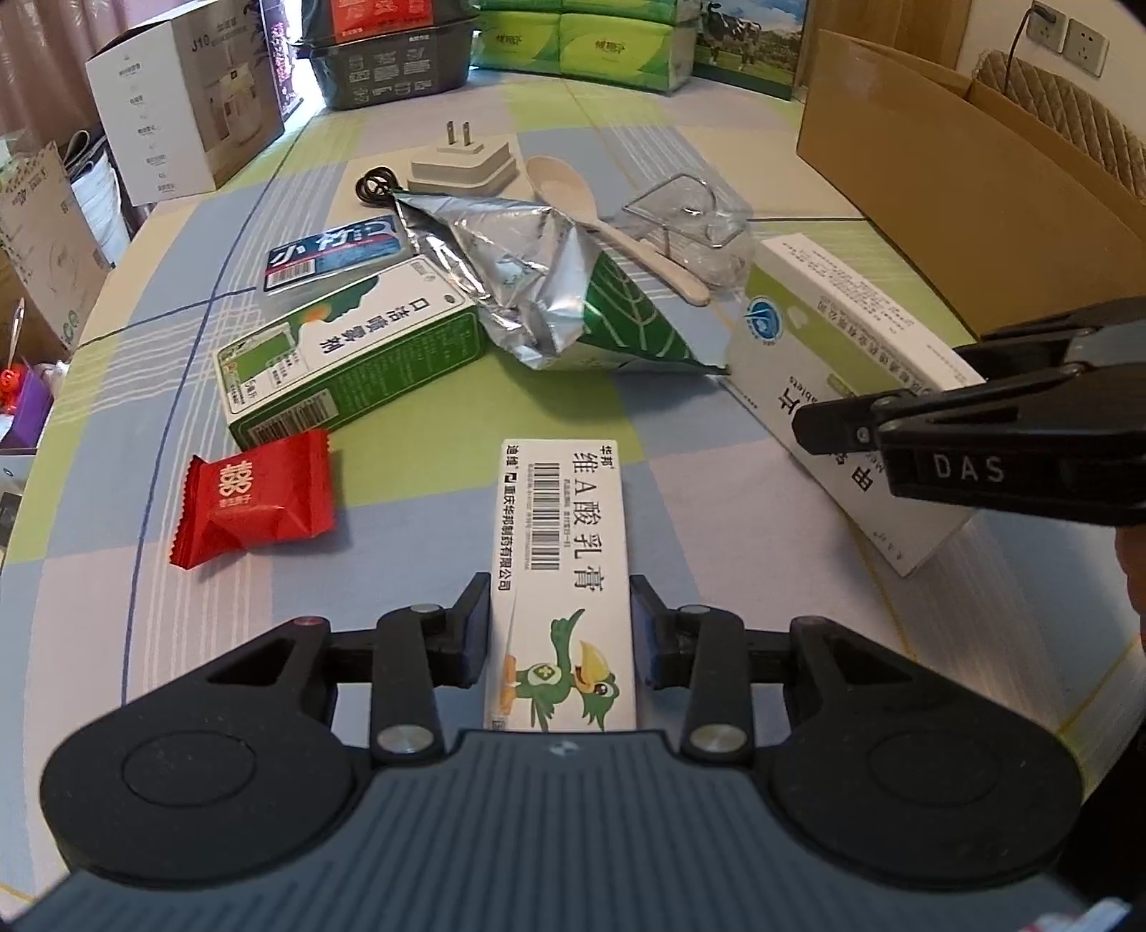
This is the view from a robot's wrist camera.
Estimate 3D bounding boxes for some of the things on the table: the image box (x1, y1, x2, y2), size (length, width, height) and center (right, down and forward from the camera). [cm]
red candy packet: [170, 429, 334, 569]; [7.1, 4.2, 2.4]; [-12.1, 1.6, 17.6] cm

